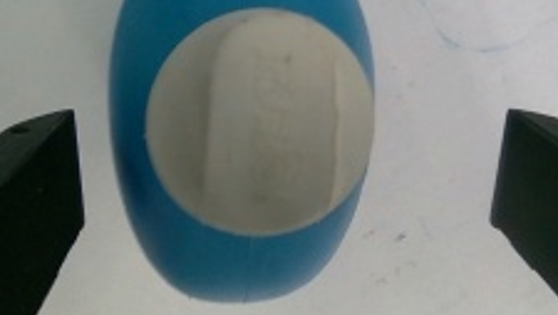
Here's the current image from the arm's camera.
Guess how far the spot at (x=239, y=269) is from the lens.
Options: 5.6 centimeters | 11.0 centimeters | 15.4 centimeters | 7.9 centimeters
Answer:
11.0 centimeters
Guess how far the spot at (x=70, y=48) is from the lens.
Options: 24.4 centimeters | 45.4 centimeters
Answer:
24.4 centimeters
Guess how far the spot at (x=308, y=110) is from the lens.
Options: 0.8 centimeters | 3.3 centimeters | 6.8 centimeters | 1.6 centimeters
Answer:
6.8 centimeters
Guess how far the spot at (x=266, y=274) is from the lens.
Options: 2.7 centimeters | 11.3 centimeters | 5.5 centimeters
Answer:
11.3 centimeters
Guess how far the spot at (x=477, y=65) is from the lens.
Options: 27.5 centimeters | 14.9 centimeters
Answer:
27.5 centimeters
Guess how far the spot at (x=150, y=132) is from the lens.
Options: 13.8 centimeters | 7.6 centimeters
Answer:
7.6 centimeters
